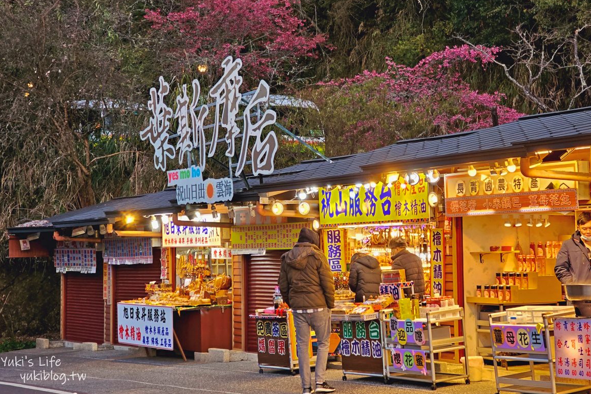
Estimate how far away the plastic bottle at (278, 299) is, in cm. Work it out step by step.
Endpoints: (276, 285), (279, 307)
Actual size ≈ 37.2 cm
Size in the image = √((279 − 276)² + (307 − 285)²) = 22 px
Focal length ≈ 800 px
Depth = focal length × actual size ÷ size in the image = 800 × 37.2 ÷ 22 = 1352.7 cm
